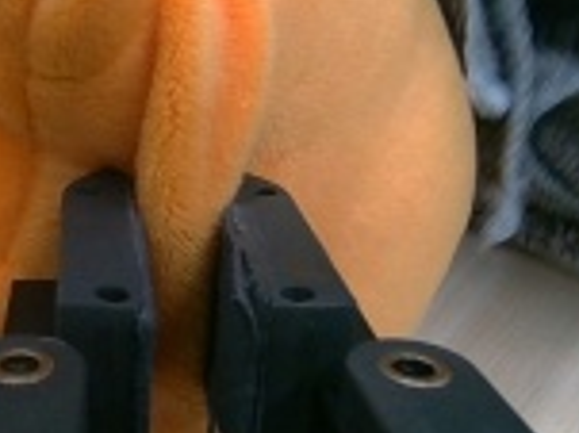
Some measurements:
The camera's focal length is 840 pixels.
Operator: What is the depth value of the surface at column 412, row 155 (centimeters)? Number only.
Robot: 13.3
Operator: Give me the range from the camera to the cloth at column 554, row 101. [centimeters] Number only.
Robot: 16.8
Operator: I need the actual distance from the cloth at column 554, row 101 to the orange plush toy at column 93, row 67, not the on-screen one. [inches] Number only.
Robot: 4.1
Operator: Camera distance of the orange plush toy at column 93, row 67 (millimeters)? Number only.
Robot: 91
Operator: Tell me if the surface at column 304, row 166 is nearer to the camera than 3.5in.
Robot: No
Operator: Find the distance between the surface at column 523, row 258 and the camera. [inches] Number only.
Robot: 9.4
